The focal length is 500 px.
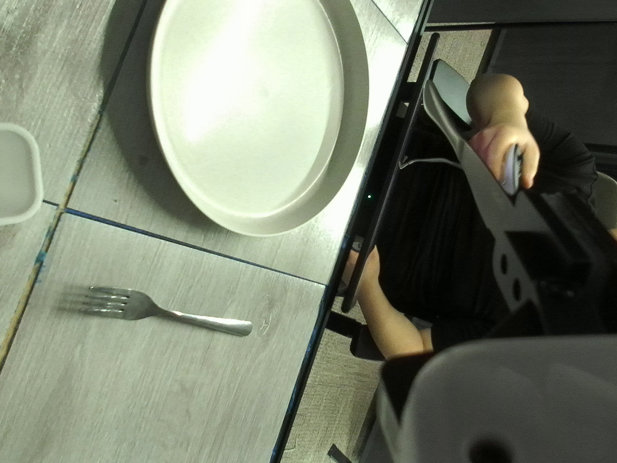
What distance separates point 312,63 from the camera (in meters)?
0.490

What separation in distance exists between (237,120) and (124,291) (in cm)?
16.9

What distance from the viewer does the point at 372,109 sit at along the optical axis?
1.897 feet

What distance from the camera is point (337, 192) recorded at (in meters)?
0.523

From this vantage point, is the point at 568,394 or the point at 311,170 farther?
the point at 311,170

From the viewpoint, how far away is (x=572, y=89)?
2.177 metres

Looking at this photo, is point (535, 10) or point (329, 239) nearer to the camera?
point (329, 239)

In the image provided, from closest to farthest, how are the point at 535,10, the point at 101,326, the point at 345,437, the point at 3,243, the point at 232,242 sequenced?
the point at 3,243 < the point at 101,326 < the point at 232,242 < the point at 535,10 < the point at 345,437

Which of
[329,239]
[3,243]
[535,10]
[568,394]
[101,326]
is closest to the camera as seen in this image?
[568,394]

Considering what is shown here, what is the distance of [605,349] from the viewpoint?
2.97 inches

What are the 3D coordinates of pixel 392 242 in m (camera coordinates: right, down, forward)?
(0.182, 0.023, 1.060)

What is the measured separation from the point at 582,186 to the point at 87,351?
93.8 cm

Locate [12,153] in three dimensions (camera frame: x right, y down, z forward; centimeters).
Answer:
(-13.9, -3.7, 24.7)

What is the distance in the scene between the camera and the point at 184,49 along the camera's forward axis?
389 millimetres

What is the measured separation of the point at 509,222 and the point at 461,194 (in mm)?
905

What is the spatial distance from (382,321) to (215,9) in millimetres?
770

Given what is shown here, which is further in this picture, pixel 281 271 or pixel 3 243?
pixel 281 271

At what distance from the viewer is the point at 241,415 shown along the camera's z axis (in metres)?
0.520

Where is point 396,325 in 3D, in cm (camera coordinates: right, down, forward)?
(18.7, 20.0, 104.6)

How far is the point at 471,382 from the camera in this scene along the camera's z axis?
0.239ft

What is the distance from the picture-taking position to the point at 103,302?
386 mm

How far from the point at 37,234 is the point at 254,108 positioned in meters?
0.203

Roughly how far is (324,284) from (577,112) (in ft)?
6.718
